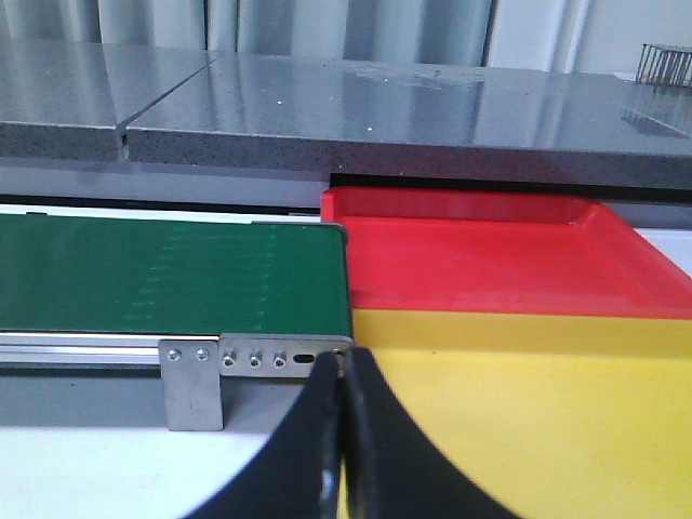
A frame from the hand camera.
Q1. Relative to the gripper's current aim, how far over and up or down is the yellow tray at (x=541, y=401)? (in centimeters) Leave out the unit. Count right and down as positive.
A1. [13.1, 15.7]

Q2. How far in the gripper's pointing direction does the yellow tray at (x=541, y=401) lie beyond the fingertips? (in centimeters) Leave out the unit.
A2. 20.9

